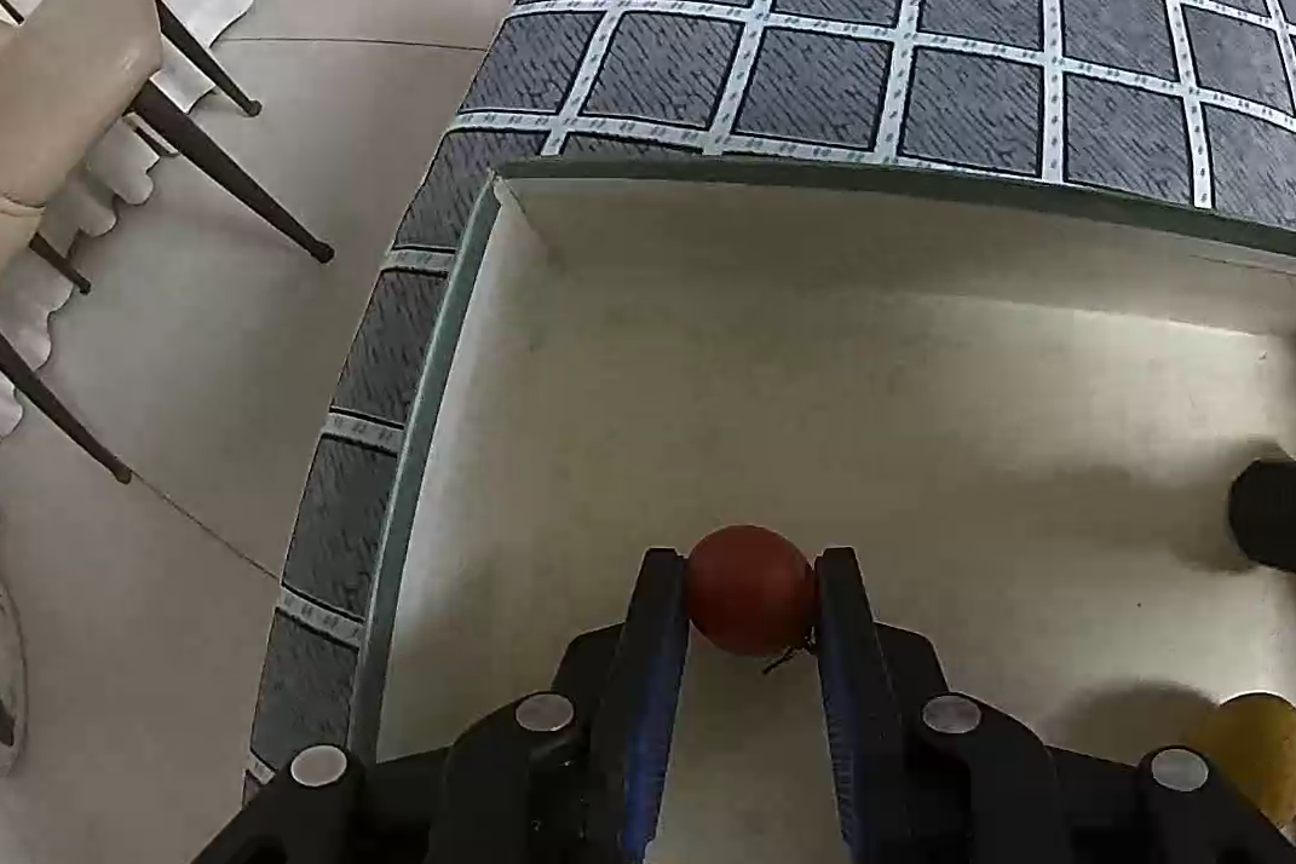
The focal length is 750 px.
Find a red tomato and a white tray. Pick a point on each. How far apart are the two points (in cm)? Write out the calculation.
Red tomato: pixel (747, 587), depth ≈ 11.4 cm
White tray: pixel (1017, 396), depth ≈ 14.1 cm
Offset across the image ≈ 6.1 cm
Depth offset = 14.1 - 11.4 = 2.7 cm
Total distance = sqrt(offset across the image^2 + depth offset^2) = sqrt(6.1^2 + 2.7^2) = 6.7 cm
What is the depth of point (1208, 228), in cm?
11.8
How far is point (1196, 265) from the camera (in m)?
0.127
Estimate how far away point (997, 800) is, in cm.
6.4
